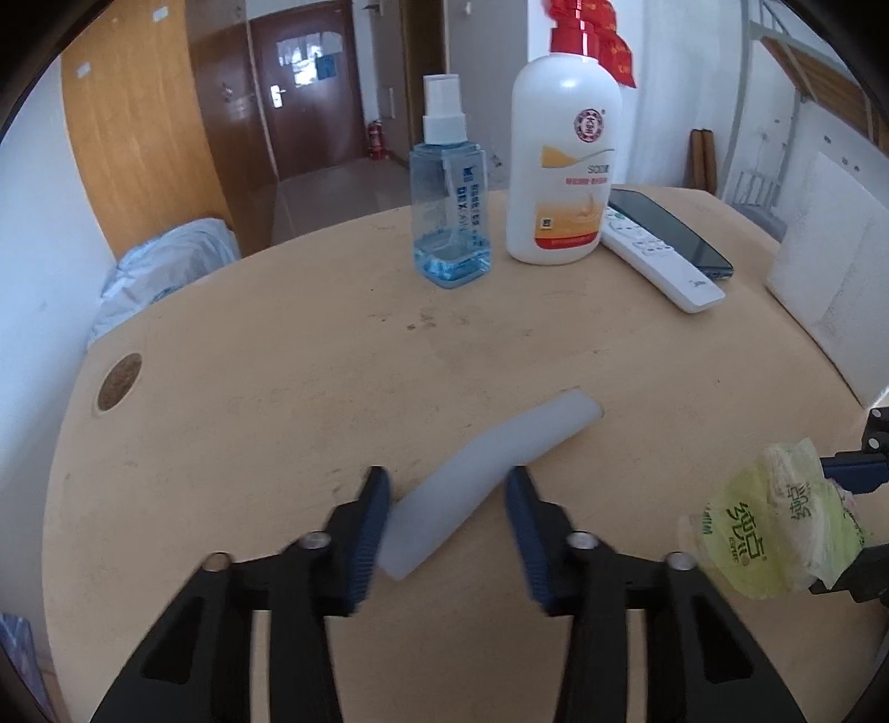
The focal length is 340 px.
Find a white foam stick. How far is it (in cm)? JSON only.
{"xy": [443, 503], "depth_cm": 11.8}
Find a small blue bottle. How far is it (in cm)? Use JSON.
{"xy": [449, 172], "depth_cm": 15.3}
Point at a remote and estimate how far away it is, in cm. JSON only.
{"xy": [680, 282], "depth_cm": 18.1}
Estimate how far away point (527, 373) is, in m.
0.162
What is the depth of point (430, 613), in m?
0.100
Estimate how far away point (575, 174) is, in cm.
16.4
